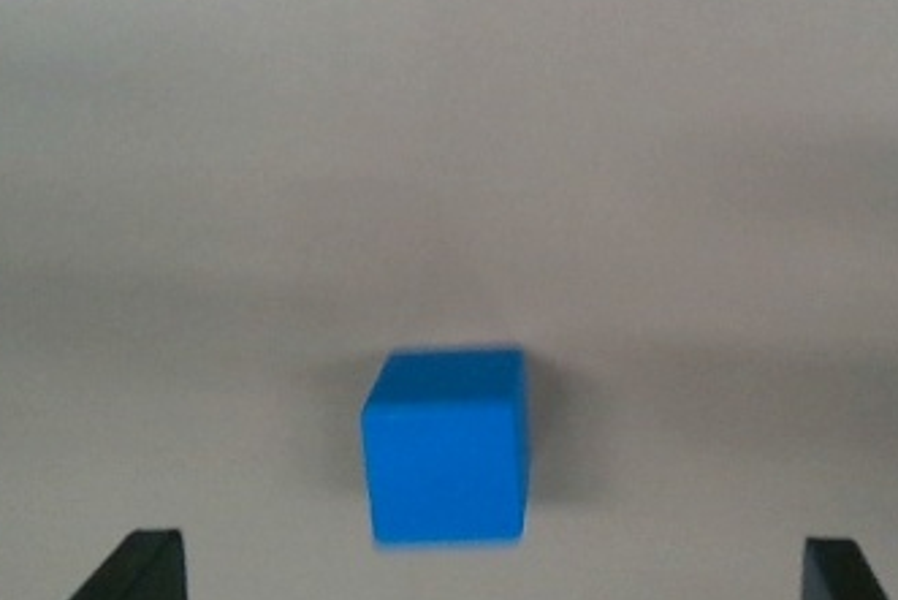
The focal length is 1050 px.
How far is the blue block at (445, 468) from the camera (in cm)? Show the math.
Actual span ≈ 6.3 cm
Opposite edges: (442, 352), (448, 542)
Apparent span = √((448 - 442)² + (542 - 352)²) = 190 px
Depth = focal length · actual span / apparent span = 1050 · 6.3 / 190 = 34.8 cm
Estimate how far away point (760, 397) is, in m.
0.37
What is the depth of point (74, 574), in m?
0.40
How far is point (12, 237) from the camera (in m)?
0.37
